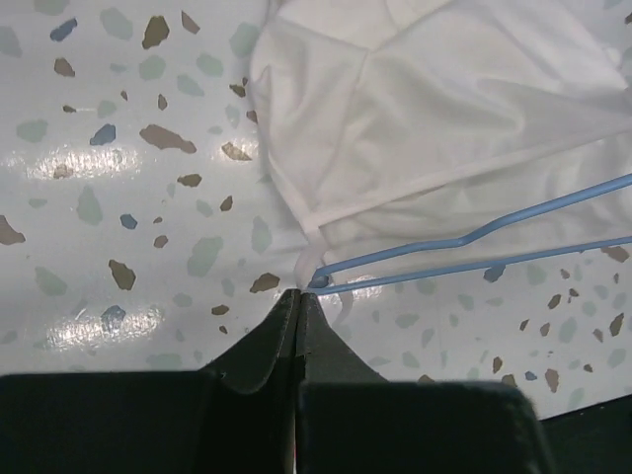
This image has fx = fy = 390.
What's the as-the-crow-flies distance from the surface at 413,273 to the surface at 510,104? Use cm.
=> That's roughly 12.1 cm.
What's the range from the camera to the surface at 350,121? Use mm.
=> It's about 214 mm away.
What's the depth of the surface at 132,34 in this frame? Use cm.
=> The surface at 132,34 sits about 21.4 cm away.
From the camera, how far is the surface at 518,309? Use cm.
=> 29.0 cm or so.
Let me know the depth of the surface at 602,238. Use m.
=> 0.297 m.
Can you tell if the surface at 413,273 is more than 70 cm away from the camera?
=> No
